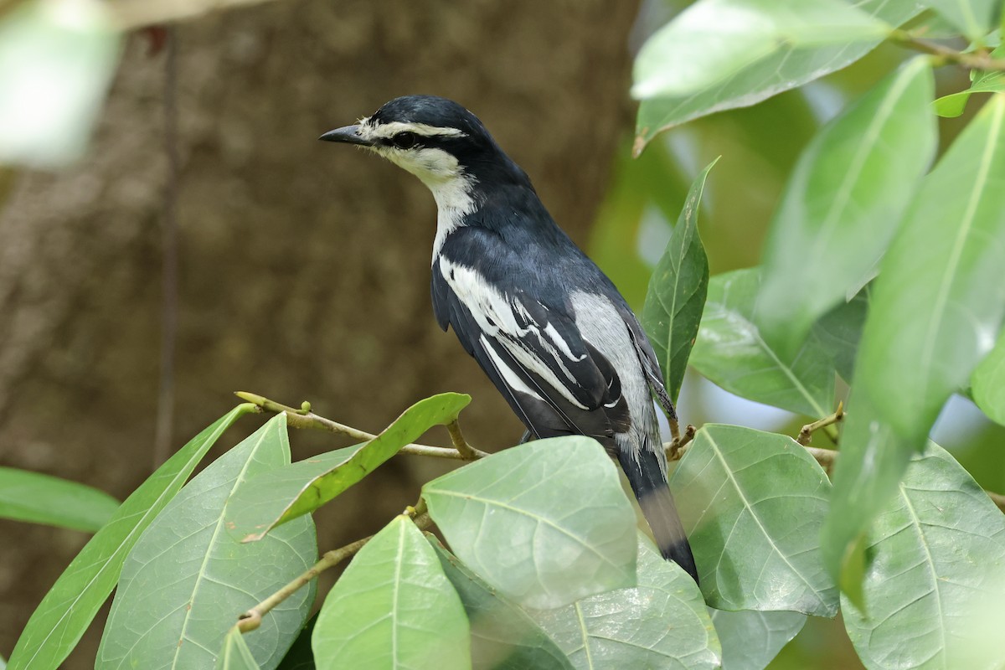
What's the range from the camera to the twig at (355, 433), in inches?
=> 14.1 inches
